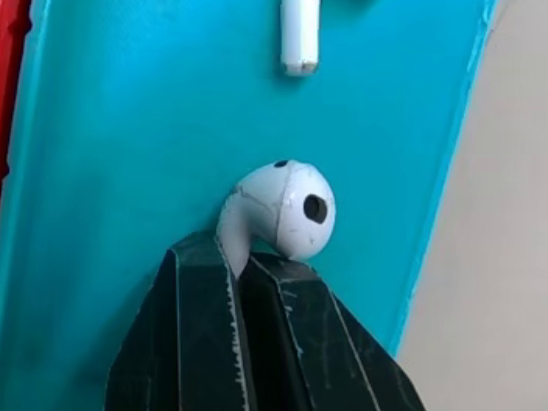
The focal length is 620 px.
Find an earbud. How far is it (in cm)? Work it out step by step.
Position in the image: (282, 204)
Edges: (217, 229), (333, 200)
Apparent size = sqrt((333 - 217)^2 + (229 - 200)^2) = 120 px
Real size ≈ 1.7 cm
Depth = focal length * real size / apparent size = 620 * 1.7 / 120 = 8.8 cm
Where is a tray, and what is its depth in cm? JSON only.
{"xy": [154, 92], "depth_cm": 9.4}
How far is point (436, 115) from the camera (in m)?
0.104
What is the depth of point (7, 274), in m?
0.085
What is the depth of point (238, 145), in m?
0.099
